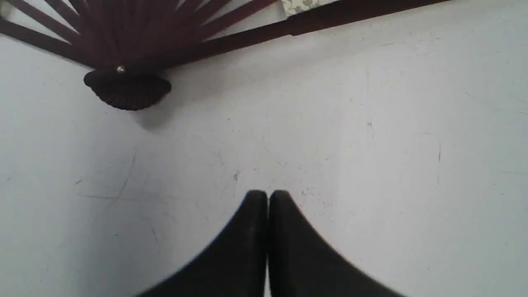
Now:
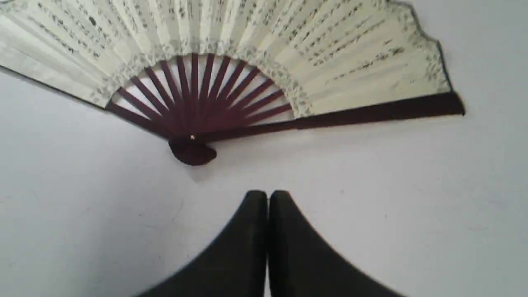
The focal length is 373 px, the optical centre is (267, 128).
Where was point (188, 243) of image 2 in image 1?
[153, 215]
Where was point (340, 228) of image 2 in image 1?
[365, 177]
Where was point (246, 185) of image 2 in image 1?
[222, 127]
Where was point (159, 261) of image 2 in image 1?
[118, 241]
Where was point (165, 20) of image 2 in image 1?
out of view
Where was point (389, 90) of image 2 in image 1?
out of view
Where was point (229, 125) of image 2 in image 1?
[180, 38]
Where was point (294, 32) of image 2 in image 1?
out of view
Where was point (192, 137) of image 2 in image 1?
[120, 69]
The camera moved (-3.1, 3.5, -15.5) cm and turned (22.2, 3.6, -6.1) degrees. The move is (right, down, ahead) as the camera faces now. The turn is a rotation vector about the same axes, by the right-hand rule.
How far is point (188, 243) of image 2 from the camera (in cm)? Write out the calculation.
Match in image 1: (153, 215)
Lens distortion: small
Corrected for the turn = (153, 215) rotated by (-22.2, -3.6, 6.1) degrees = (83, 379)
Disparity in y = 379 - 243 = 136 px
Pixels from centre = 379 - 128 = 251 px
Depth = (focal length * move down - pixels from centre * move ahead) / disparity = (373 * 3.5 - 251 * (-15.5)) / 136 = (1305.5 - (-3890.5)) / 136 = 5196 / 136 = 38.2 cm
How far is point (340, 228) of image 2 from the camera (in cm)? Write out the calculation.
Match in image 1: (365, 177)
Lens distortion: small
Corrected for the turn = (365, 177) rotated by (-22.2, -3.6, 6.1) degrees = (338, 349)
Disparity in y = 349 - 228 = 121 px
Pixels from centre = 349 - 128 = 221 px
Depth = (focal length * move down - pixels from centre * move ahead) / disparity = (373 * 3.5 - 221 * (-15.5)) / 121 = (1305.5 - (-3425.5)) / 121 = 4731 / 121 = 39.1 cm
